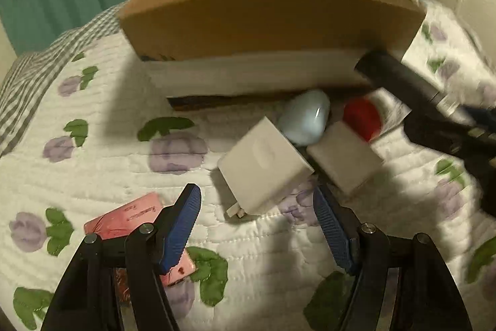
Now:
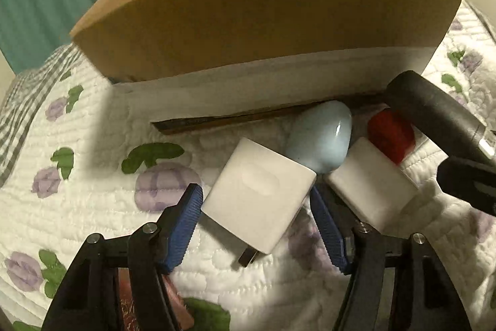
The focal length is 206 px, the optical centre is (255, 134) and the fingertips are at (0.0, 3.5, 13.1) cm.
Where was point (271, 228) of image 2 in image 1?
[265, 193]
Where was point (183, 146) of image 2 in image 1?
[193, 120]
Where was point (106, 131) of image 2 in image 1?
[121, 106]
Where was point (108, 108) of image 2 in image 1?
[123, 88]
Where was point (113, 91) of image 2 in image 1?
[127, 73]
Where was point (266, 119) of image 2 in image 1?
[263, 101]
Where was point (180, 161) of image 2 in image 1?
[190, 131]
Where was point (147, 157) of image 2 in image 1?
[161, 127]
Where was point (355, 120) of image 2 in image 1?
[333, 106]
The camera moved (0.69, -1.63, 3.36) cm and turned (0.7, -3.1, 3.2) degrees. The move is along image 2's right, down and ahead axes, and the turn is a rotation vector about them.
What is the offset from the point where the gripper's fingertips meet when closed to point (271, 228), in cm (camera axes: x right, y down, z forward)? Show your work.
Same point in image 1: (265, 193)
Lens distortion: too large to triangulate
Estimated depth ≈ 9.6 cm
Right of the camera ≈ 0.8 cm
Down from the camera ≈ 4.7 cm
Offset = (right, down, depth) - fingertips = (0.8, 4.7, 9.6) - (0.0, 3.5, 13.1) = (0.8, 1.2, -3.5) cm
Between the fingers? maybe
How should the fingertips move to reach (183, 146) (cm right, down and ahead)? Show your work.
Same point in image 1: (193, 120)
Lens distortion: too large to triangulate
Estimated depth ≈ 14.5 cm
Right of the camera ≈ -5.3 cm
Down from the camera ≈ 0.9 cm
Offset = (right, down, depth) - fingertips = (-5.3, 0.9, 14.5) - (0.0, 3.5, 13.1) = (-5.3, -2.6, 1.4) cm
Between the fingers? no
